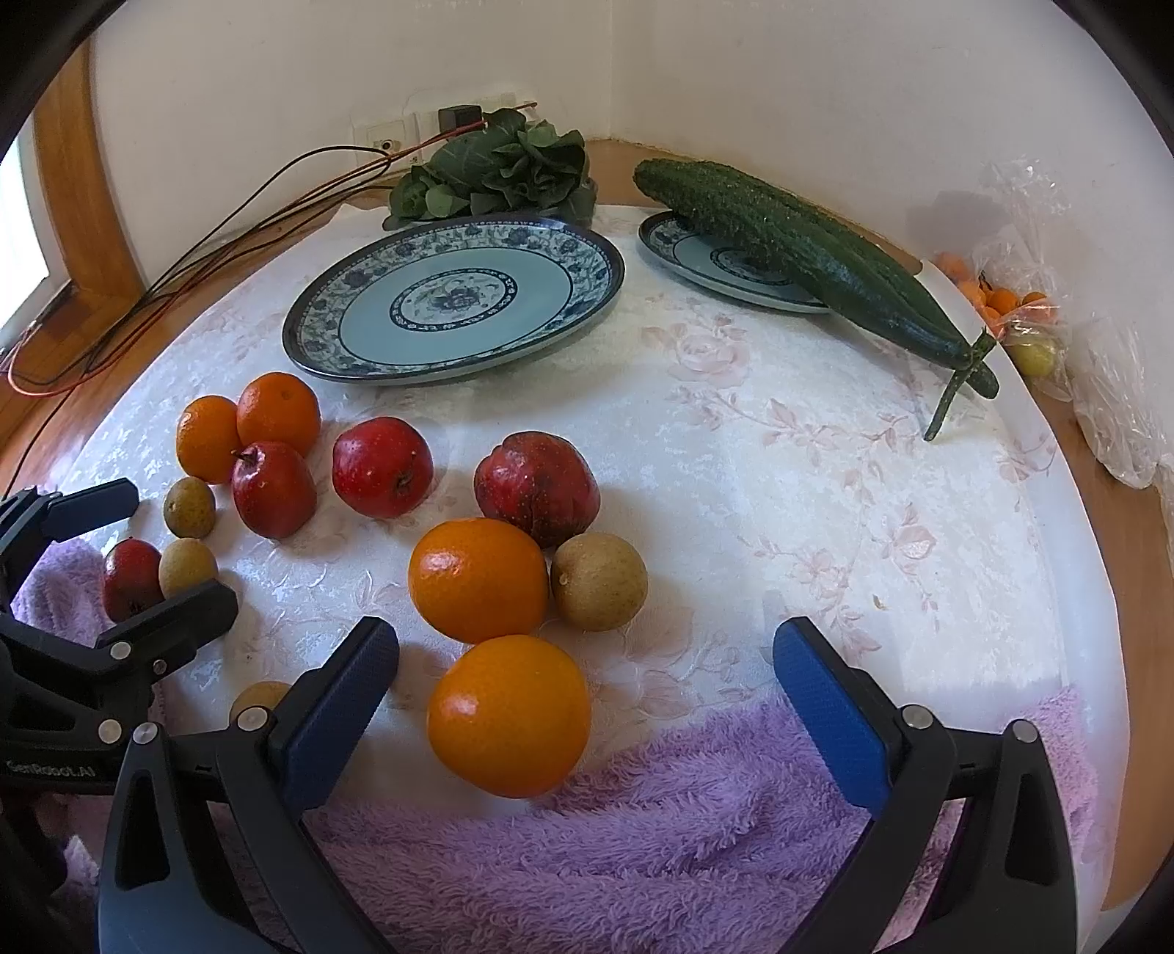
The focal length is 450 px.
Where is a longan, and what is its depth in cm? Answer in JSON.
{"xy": [599, 582], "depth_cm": 10.2}
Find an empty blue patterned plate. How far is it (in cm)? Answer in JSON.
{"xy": [456, 301], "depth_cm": 20.9}
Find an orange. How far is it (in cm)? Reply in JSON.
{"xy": [508, 716], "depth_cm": 7.7}
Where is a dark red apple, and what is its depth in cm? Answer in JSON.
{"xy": [536, 489], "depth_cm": 11.1}
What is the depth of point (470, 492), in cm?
14.3
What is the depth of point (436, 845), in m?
0.08
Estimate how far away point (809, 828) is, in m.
0.08
